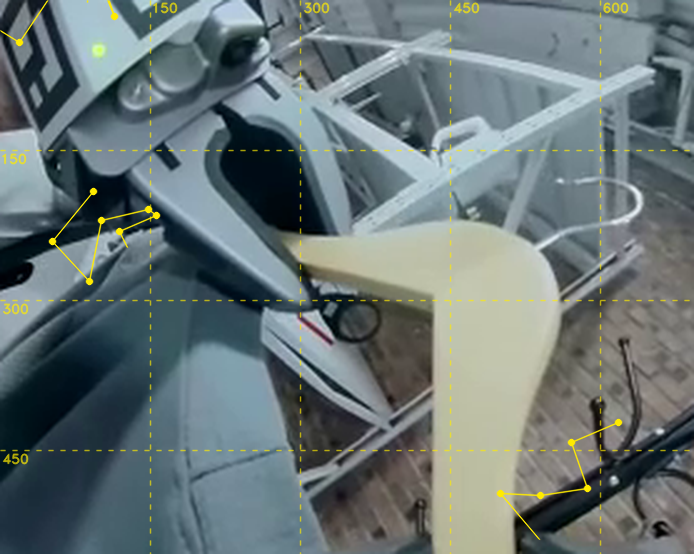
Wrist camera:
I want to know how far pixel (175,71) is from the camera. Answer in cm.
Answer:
About 16.1 cm.
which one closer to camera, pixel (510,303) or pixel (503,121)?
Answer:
Pixel (510,303), by the look of it.
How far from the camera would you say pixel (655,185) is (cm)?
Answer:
Roughly 117.6 cm from the viewpoint.
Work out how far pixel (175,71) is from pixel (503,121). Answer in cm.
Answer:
approx 112.4 cm
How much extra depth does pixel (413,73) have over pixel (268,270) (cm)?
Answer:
124.9 cm more distance.
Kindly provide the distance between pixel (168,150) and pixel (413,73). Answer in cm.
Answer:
roughly 148.3 cm
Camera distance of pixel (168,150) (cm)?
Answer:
The camera is 15.8 cm from pixel (168,150).
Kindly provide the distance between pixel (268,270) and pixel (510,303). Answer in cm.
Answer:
I'd say 9.6 cm.
